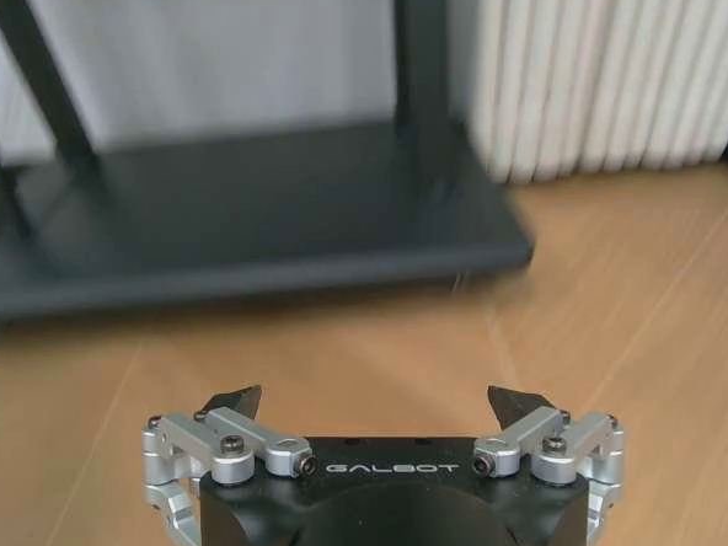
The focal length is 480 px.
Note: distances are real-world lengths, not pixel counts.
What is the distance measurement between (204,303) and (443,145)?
1.133 ft

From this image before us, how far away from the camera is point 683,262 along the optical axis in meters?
0.609

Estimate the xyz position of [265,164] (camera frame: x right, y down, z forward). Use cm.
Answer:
(-14.5, -15.8, 70.2)

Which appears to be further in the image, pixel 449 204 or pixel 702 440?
pixel 449 204

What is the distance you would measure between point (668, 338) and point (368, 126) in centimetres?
52.1

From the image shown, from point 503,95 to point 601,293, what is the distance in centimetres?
31.0

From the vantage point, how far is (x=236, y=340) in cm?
54.2

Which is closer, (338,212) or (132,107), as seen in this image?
(338,212)

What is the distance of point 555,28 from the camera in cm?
63.7

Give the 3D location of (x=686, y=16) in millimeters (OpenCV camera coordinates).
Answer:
(413, -329, 633)

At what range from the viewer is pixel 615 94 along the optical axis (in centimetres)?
68.9

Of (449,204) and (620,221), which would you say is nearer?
(449,204)

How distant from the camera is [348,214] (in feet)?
1.878

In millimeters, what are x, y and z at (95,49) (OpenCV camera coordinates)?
(-440, -366, 781)

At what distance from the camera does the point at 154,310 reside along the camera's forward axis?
59.1 centimetres

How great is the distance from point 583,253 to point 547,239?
0.164 feet

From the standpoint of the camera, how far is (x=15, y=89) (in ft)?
2.676

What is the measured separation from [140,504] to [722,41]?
2.834ft

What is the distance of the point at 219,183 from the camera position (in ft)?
2.181

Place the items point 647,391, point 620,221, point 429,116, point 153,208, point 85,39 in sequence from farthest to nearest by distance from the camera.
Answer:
point 85,39 → point 620,221 → point 153,208 → point 429,116 → point 647,391

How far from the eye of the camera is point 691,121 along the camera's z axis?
70.9 centimetres

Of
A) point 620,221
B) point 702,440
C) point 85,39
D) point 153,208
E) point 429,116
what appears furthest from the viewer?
point 85,39

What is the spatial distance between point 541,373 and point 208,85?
69.6cm
